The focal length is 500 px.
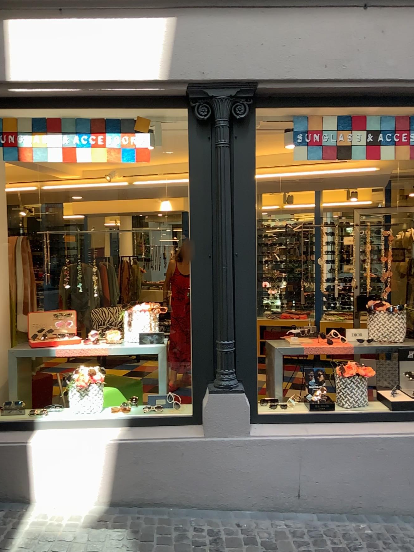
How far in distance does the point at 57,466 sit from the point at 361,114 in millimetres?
3107

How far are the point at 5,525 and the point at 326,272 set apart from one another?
2.83 m

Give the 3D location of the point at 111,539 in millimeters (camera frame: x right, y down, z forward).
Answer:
(-557, 1538, 2948)

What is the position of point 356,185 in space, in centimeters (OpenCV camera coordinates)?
(147, -89, 494)

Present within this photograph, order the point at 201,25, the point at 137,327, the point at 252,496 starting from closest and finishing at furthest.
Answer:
1. the point at 201,25
2. the point at 252,496
3. the point at 137,327

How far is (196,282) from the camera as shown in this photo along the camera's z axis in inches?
134

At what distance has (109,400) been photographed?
11.8ft

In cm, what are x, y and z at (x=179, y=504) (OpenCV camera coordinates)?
(-18, 151, 334)

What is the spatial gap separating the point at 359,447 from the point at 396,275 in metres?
1.43

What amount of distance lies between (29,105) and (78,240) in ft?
3.61

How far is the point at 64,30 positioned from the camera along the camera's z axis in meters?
3.12

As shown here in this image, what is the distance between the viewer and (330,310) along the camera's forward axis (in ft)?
13.7

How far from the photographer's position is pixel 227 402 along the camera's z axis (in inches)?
131

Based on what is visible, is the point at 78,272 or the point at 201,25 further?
the point at 78,272

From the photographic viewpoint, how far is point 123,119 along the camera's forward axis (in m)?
3.42

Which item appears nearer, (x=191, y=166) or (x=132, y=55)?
(x=132, y=55)

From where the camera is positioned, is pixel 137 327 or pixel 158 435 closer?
pixel 158 435

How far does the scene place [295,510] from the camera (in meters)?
3.35

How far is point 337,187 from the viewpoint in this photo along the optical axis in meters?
4.97

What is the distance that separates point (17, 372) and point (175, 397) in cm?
158

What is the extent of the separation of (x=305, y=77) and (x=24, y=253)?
2.63 m

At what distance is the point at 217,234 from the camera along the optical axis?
3.36 m

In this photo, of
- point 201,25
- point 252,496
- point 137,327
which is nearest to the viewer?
point 201,25
